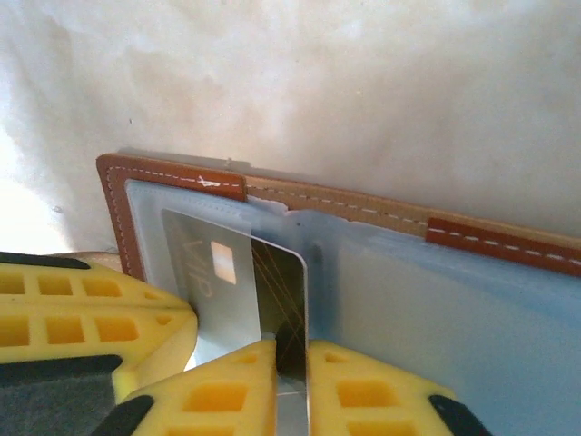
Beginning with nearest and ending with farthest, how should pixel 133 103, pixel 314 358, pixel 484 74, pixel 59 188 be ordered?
pixel 484 74
pixel 314 358
pixel 133 103
pixel 59 188

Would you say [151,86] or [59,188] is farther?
[59,188]

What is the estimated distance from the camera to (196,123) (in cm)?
9.2

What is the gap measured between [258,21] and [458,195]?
2.08 inches

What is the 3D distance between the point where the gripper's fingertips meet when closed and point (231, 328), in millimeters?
22

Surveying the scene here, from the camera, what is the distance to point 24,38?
113 millimetres

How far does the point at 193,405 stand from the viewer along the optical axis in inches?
2.62

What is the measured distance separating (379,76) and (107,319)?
8.7cm

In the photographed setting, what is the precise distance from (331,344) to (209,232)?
0.042m

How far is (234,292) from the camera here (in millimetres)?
98

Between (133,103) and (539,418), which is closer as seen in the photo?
(539,418)

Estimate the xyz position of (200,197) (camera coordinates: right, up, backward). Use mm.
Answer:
(-24, 6, -95)

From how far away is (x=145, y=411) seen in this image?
0.194 ft

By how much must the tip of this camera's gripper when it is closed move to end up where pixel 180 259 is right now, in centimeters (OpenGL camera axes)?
(-3.4, 2.4, -1.5)

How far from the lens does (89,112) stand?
4.40 inches

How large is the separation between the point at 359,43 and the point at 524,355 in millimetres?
64

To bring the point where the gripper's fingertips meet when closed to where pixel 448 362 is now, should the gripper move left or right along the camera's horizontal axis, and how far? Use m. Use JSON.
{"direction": "right", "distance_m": 0.032}

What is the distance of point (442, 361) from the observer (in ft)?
0.244

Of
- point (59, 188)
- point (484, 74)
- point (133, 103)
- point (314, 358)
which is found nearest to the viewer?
point (484, 74)

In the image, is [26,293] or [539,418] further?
[26,293]

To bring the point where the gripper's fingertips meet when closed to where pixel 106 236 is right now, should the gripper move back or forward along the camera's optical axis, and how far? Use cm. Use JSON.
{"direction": "forward", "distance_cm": 4.5}

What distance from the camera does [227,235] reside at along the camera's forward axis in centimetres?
9.1

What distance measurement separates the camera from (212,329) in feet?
0.366

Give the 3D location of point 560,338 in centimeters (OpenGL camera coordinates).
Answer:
(4.5, -2.0, -5.9)

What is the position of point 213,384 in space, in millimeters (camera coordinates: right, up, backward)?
(-15, -32, -70)

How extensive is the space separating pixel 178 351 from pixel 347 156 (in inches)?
2.89

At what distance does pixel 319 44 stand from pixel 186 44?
34mm
